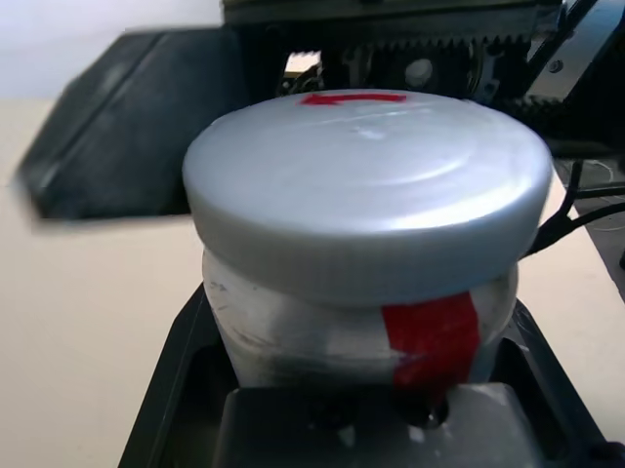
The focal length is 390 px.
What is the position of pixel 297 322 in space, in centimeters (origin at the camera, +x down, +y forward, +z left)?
(1.4, 6.2, 0.3)

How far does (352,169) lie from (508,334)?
5.0 centimetres

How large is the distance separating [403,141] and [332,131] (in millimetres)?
13

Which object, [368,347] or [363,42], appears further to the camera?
[363,42]

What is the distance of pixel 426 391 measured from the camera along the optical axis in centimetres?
6.2

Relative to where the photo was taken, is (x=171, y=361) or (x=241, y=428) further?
(x=171, y=361)

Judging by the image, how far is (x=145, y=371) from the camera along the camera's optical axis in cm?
26.7

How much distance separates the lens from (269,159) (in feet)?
0.214

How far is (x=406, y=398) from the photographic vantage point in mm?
62

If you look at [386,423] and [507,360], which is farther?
[507,360]

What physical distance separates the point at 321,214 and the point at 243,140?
0.087 feet

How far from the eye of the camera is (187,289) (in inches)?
13.46

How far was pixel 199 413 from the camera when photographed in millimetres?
77

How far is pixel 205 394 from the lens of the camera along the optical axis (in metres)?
0.080

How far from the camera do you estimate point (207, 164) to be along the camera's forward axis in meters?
0.065

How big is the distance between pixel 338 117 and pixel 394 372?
48 mm

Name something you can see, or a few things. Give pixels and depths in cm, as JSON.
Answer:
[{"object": "bottle", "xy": [361, 323], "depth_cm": 5.9}]

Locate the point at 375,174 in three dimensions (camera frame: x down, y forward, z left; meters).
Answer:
(-0.010, 0.060, -0.010)
